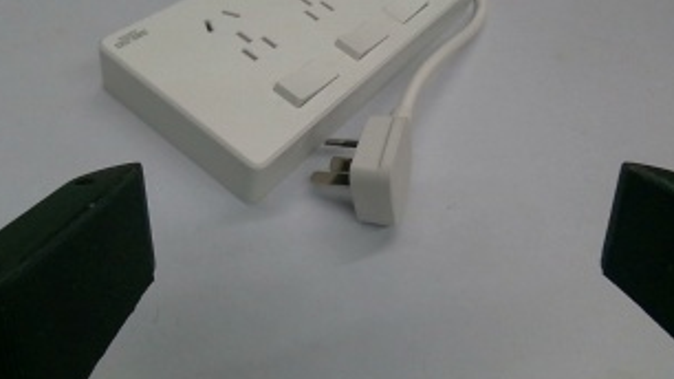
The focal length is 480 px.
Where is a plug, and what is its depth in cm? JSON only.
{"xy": [373, 172], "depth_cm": 17.3}
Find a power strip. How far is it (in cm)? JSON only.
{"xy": [247, 71], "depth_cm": 19.8}
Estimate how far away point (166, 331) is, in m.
0.156
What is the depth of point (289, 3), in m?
0.231
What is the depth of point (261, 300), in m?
0.170
